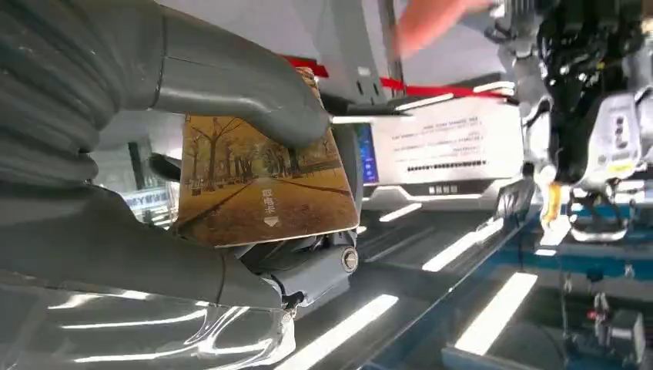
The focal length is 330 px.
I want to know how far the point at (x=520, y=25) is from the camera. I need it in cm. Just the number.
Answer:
143
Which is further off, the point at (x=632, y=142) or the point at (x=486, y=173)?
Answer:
point at (x=486, y=173)
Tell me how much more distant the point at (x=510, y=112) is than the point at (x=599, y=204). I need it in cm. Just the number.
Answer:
489
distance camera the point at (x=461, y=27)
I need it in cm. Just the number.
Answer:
351
